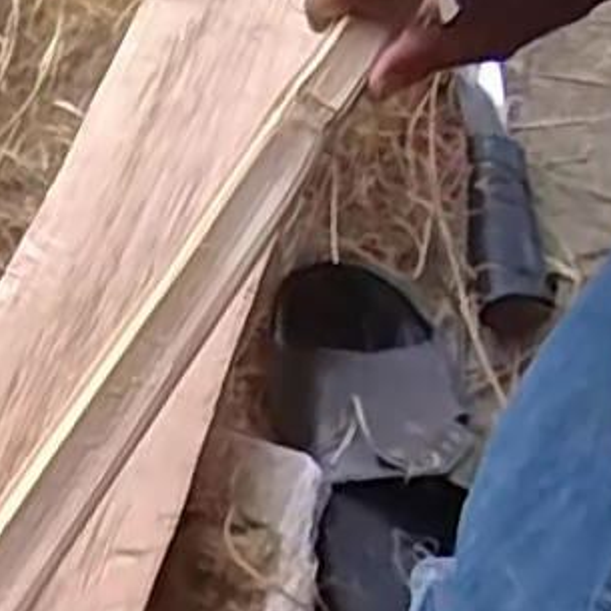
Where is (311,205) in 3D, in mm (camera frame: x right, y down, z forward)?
(4, -64, 781)

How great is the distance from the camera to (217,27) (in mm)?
734

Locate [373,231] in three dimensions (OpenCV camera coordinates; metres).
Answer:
(0.043, -0.048, 0.798)

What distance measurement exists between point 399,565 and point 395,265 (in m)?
0.22

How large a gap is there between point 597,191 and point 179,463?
1.276ft

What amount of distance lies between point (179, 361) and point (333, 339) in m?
0.30

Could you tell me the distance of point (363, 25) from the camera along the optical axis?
495 millimetres

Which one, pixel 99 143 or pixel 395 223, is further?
pixel 395 223

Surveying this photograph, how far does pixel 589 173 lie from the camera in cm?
84.4

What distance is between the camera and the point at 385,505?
66.9 cm

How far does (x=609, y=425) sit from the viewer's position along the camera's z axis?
559 mm

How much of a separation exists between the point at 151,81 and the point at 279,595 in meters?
0.29

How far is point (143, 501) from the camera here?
1.885 ft

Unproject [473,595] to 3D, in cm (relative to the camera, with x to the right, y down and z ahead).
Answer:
(7.4, 12.8, 57.8)

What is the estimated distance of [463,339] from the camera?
2.520 ft

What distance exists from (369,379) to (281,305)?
0.07 metres

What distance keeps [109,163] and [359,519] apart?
23.0 centimetres

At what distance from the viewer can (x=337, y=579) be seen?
0.62m

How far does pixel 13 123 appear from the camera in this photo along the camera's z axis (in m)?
0.80
